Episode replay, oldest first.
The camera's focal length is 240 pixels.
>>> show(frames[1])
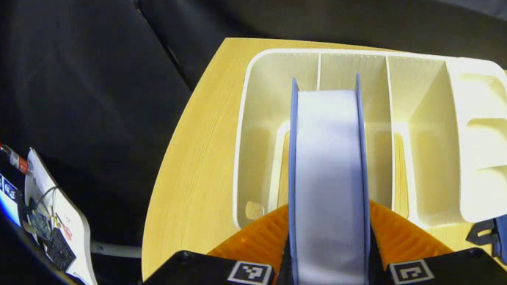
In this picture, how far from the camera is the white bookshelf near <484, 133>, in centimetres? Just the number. 18.2
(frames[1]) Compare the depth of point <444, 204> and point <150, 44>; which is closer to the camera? point <444, 204>
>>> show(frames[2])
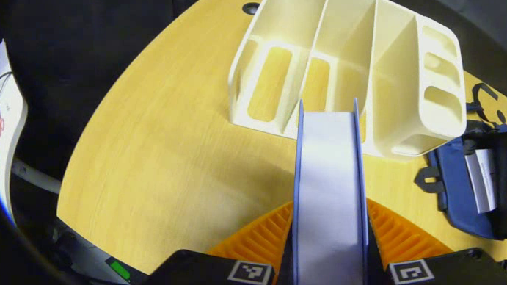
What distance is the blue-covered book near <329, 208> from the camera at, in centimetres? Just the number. 11.0
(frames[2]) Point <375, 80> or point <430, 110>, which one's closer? point <430, 110>
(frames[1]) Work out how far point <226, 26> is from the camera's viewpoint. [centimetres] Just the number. 54.2
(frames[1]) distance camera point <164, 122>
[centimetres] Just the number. 80.5
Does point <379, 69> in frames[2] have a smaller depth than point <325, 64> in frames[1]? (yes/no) No
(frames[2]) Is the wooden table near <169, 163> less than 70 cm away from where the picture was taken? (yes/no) Yes
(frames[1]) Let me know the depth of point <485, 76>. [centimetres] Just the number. 17.0
